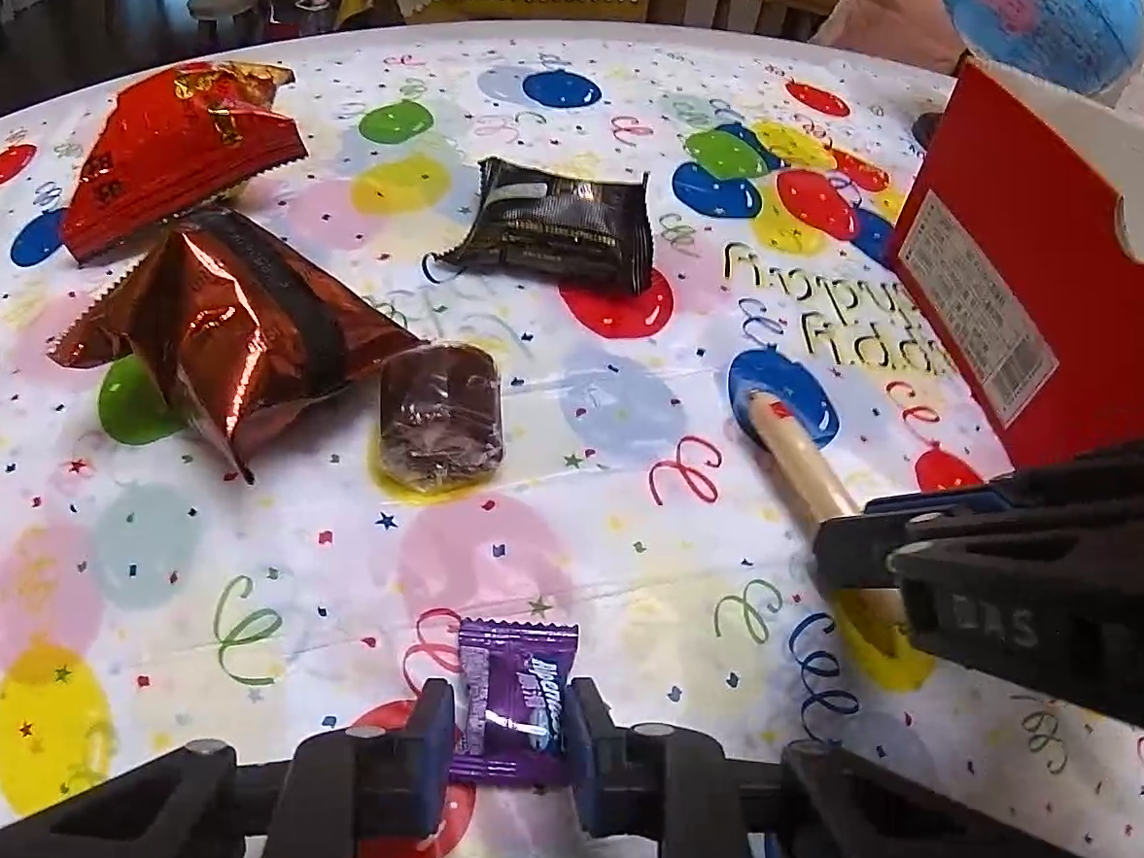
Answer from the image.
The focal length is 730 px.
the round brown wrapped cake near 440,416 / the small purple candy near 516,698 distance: 3 inches.
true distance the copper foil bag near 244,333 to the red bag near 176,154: 5 inches.
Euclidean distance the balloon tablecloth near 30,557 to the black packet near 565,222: 8 inches.
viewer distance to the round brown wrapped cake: 7 inches.
